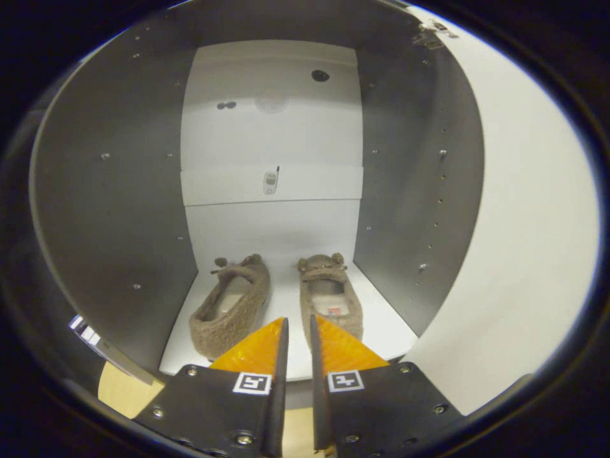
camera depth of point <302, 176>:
377 millimetres
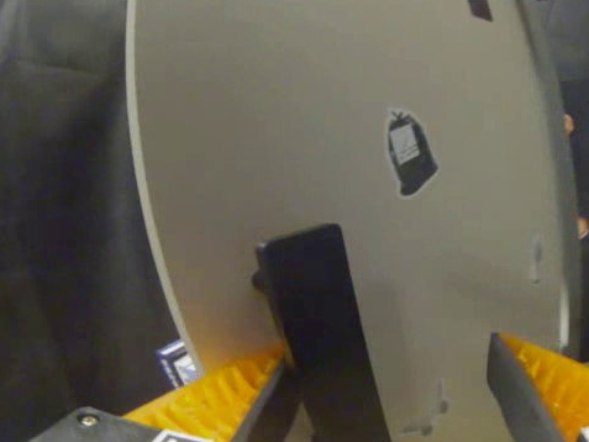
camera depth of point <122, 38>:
912 millimetres
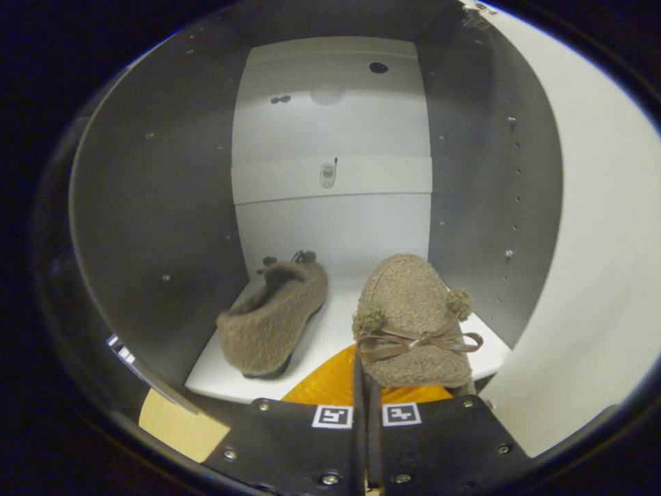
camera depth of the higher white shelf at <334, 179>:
360 millimetres
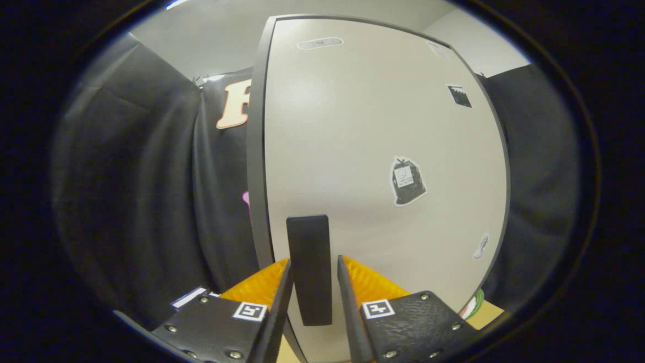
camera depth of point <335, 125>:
160 millimetres
